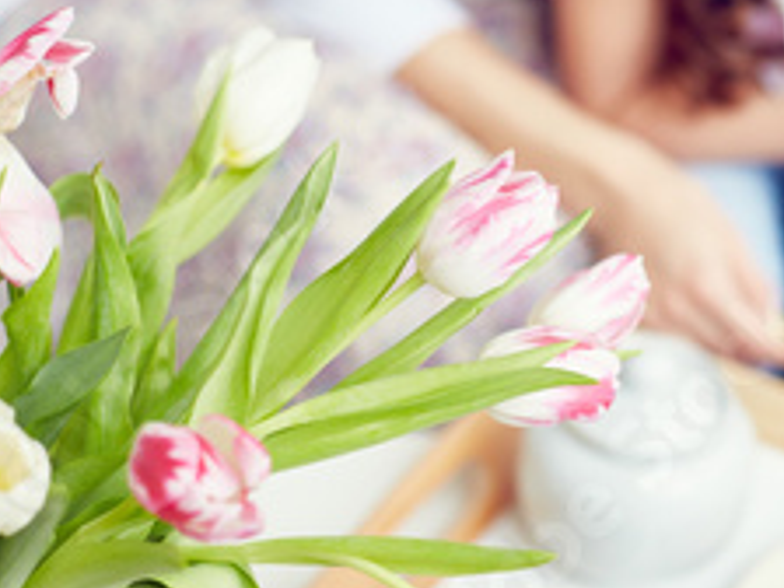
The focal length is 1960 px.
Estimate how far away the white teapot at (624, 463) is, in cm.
117.3
